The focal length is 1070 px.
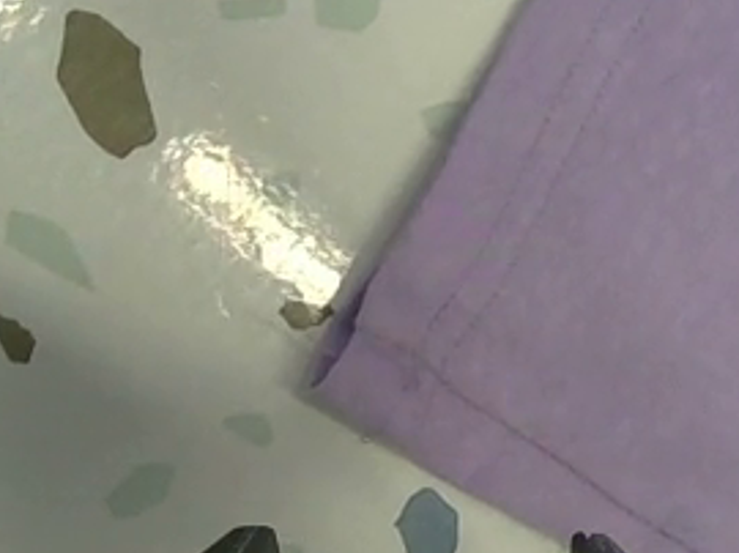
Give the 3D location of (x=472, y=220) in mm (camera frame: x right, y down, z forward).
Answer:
(18, -10, 188)

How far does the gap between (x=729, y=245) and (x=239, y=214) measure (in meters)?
0.10

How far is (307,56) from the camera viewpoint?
0.18 m

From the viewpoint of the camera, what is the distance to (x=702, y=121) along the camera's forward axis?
0.666ft

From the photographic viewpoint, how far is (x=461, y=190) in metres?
0.19

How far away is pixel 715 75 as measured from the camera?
203 mm

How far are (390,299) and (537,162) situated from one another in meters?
0.04

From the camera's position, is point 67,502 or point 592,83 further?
point 592,83

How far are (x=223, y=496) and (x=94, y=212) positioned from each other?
1.96 inches

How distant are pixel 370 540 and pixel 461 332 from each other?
40 mm

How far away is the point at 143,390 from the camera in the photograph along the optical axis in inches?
6.74

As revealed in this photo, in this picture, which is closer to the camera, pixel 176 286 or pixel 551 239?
pixel 176 286

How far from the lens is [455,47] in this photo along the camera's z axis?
0.18 meters

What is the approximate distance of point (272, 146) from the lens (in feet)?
0.58

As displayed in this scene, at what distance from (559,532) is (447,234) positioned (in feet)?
0.20

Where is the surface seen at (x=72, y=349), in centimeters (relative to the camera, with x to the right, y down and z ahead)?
(-4.5, 1.1, 16.7)

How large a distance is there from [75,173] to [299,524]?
6.7 centimetres

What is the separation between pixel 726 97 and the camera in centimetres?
20.4

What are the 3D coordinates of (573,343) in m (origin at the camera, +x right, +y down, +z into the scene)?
(0.038, 0.013, 0.197)

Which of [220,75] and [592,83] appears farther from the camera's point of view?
[592,83]

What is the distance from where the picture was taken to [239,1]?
0.17 metres
